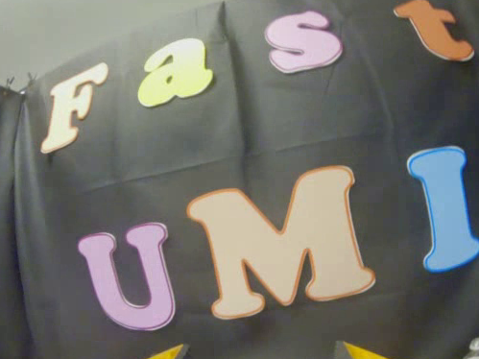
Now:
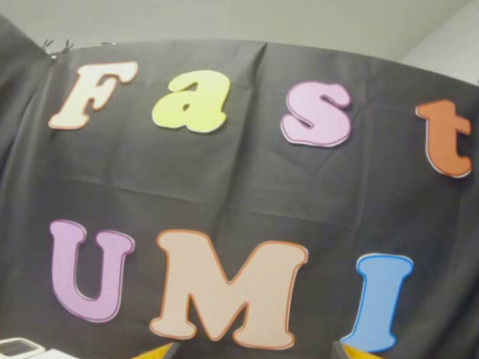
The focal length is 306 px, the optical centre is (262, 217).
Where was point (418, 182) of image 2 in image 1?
[429, 73]
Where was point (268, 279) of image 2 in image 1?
[320, 214]
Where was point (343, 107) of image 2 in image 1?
[324, 27]
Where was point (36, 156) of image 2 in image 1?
[41, 185]
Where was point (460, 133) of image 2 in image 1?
[446, 23]
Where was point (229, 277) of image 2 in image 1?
[278, 226]
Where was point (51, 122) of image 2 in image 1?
[43, 148]
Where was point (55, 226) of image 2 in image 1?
[82, 244]
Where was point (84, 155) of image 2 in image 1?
[87, 164]
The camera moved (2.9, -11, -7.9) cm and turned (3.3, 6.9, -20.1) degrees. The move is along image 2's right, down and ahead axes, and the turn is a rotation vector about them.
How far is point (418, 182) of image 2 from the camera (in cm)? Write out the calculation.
Match in image 1: (429, 73)
Lens distortion: too large to triangulate
Depth by eye ≈ 77.8 cm
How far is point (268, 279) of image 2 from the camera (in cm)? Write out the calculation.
Match in image 1: (320, 214)
Lens distortion: too large to triangulate
Depth by eye ≈ 75.7 cm
